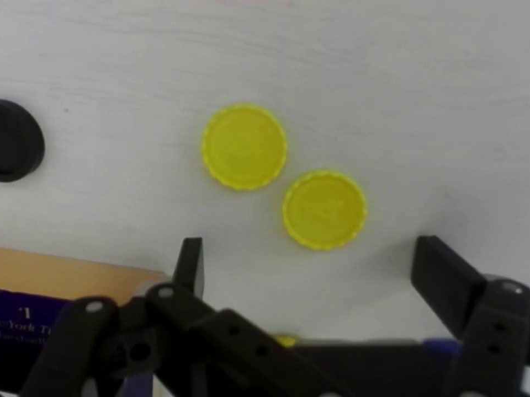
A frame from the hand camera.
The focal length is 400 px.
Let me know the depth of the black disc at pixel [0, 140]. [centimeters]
15.7 centimeters
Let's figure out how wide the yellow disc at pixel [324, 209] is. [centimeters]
3.1 centimeters
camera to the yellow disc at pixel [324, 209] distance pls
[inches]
6.0 inches
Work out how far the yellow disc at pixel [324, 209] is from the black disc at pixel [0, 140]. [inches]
5.0 inches
